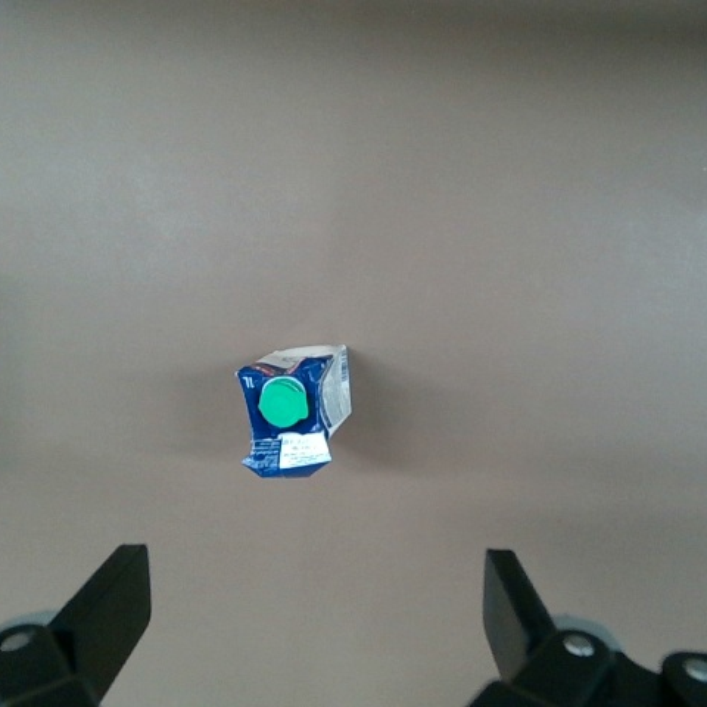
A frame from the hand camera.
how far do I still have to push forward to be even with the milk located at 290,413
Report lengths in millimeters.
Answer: 221 millimetres more.
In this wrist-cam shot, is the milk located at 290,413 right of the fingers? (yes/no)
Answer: No.
